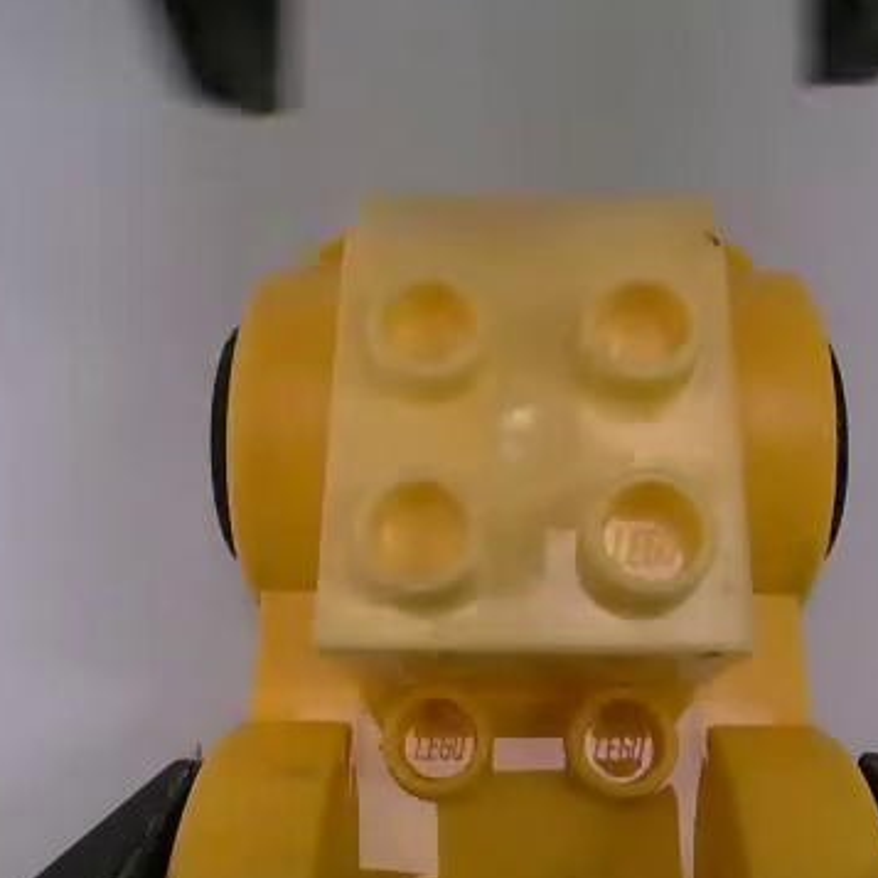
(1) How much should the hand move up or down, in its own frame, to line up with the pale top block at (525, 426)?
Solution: 0.042 m up
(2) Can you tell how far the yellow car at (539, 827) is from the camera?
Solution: 0.082 m
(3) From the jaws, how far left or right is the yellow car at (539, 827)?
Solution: 0.003 m to the right
